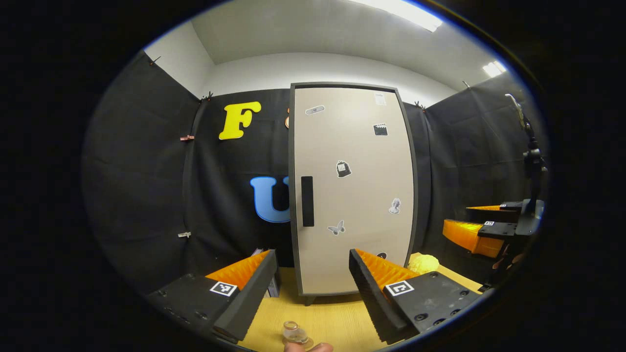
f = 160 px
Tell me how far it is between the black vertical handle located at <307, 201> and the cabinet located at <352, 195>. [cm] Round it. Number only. 12
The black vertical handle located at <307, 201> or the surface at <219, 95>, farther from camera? surface at <219, 95>
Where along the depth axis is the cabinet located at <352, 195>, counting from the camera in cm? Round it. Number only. 41
